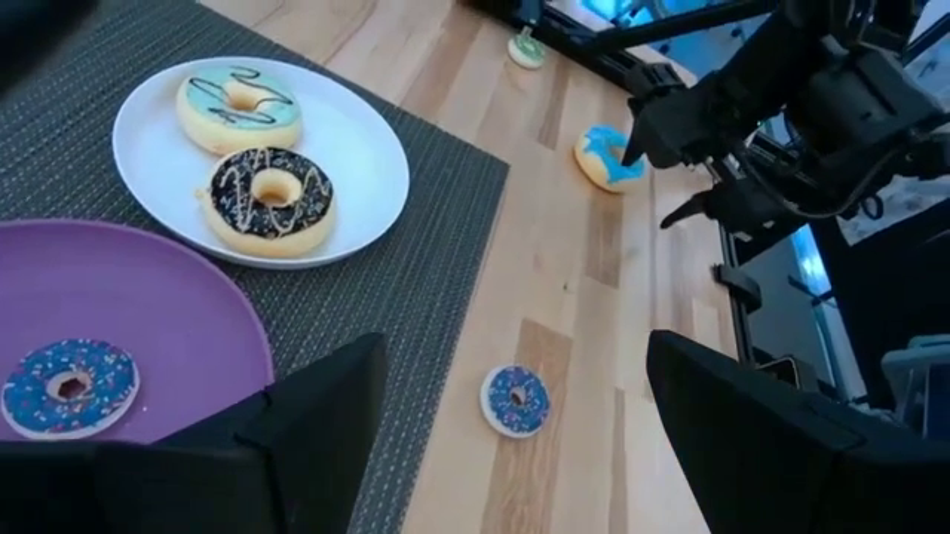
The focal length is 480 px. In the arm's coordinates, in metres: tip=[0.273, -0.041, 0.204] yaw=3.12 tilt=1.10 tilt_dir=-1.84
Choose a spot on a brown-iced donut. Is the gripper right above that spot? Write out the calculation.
Brown-iced donut: at (267, 199)
Spot straight below the gripper: below the image
Gap right in the image ≈ -0.086 m
Gap up in the image ≈ 0.184 m
Image right, in the arm's axes = (cos(yaw), sin(yaw)) = (cos(3.12), sin(3.12)) = (-1.000, 0.022)
Image up, in the arm's axes = (-sin(yaw), cos(yaw)) = (-0.022, -1.000)
Move = gap right × image right + gap up × image up = -0.086 × (-1.000, 0.022) + 0.184 × (-0.022, -1.000) = (0.082, -0.186) m
Goal = tip + move = (0.273, -0.041) + (0.082, -0.186) = (0.355, -0.227) m
Length of the move = √(0.082² + (-0.186)²) = 0.203 m
Lined up (within 0.02 m)? 0.203 ≥ 0.02, so no
